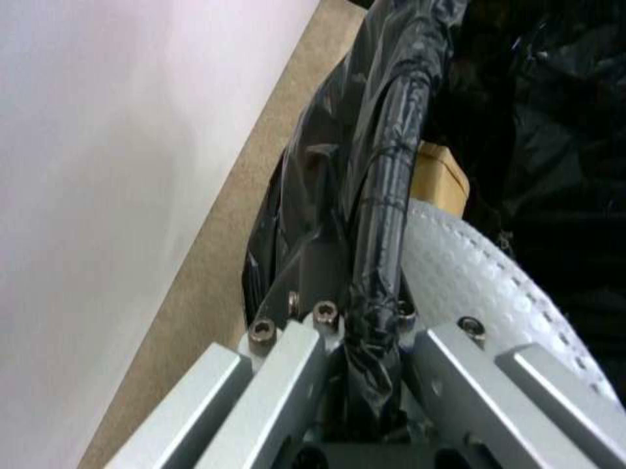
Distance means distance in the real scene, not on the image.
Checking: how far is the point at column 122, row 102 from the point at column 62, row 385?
20.1 centimetres
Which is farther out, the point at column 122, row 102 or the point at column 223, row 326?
The point at column 223, row 326
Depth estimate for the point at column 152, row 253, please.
38.7 centimetres
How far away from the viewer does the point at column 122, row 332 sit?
37.0 centimetres
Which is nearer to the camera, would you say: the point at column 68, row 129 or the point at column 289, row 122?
The point at column 68, row 129
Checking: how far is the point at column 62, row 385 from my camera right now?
29.1 centimetres
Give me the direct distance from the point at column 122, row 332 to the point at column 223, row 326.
14.9 centimetres
